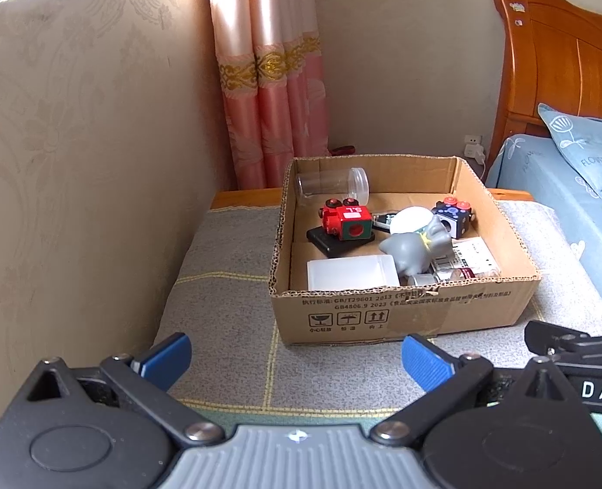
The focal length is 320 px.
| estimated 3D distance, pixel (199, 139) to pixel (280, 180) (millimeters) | 188 |
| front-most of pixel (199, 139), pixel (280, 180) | pixel (199, 139) |
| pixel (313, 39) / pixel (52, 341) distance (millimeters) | 933 |
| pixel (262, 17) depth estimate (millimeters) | 440 |
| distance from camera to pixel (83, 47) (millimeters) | 212 |
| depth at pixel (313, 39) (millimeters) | 800 |
